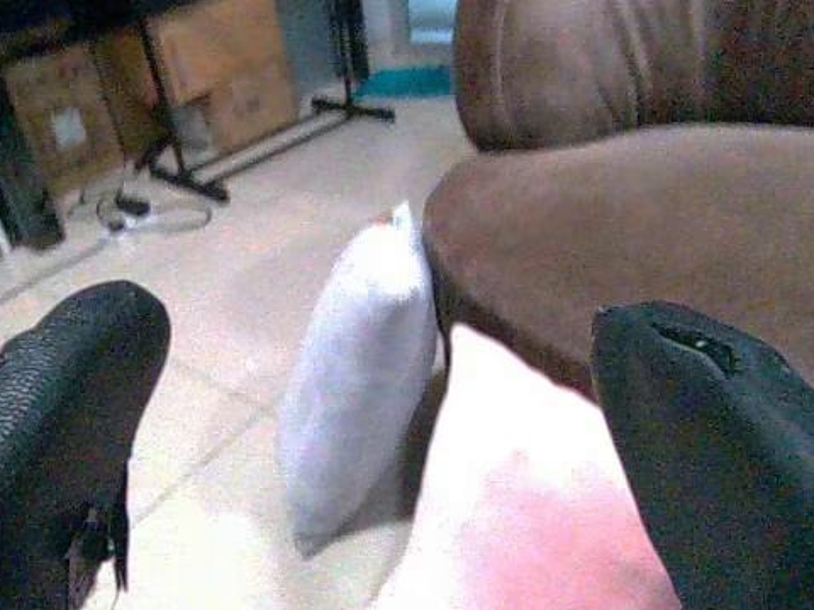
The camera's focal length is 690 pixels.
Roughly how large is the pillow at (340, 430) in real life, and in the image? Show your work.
Actual size ≈ 46.0 cm
Opposite edges: (298, 549), (414, 223)
Size in pixels = √((414 − 298)² + (549 − 223)²) = 346 px
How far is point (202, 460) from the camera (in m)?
1.08
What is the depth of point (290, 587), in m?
0.87
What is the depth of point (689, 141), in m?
0.85
